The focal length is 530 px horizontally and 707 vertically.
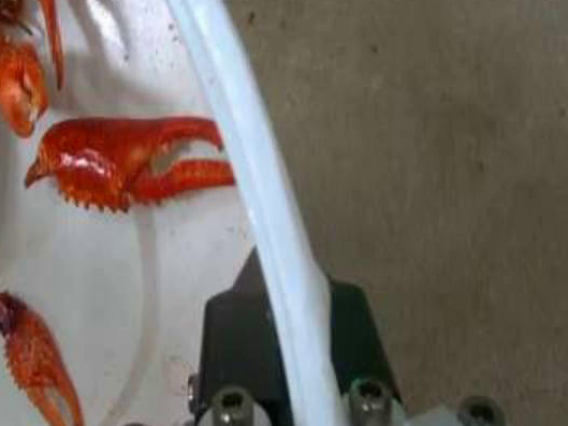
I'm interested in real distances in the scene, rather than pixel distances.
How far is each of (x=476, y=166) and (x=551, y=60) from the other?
0.12m

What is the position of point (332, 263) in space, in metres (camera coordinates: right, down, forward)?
(0.068, 0.055, 0.756)

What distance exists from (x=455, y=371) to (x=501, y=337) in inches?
2.73

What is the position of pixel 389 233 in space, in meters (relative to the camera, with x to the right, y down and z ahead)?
(0.143, 0.022, 0.735)

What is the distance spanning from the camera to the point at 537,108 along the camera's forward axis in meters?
0.68

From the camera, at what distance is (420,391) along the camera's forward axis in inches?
29.95

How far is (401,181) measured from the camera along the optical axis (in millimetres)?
723

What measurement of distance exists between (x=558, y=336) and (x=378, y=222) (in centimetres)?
25.4

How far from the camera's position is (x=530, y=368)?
728 millimetres

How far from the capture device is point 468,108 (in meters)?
0.69

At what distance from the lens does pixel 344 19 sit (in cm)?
70.6

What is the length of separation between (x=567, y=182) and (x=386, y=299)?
24.8 cm

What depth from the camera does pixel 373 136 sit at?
72.2 cm

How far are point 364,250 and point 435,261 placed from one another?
0.306 ft

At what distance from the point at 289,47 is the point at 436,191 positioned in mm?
243

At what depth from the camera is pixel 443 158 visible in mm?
708

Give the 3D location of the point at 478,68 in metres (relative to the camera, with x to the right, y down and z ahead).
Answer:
(0.241, -0.135, 0.685)

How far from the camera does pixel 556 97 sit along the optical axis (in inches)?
26.57
